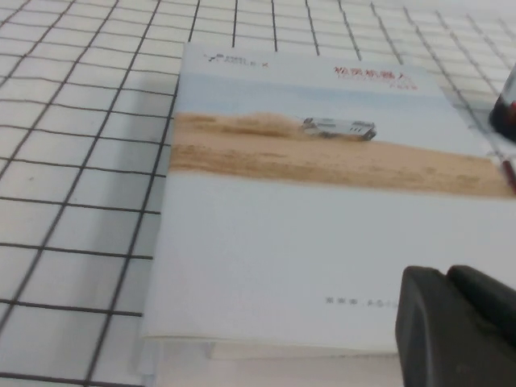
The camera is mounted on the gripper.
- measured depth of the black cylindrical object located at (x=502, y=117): 457 millimetres
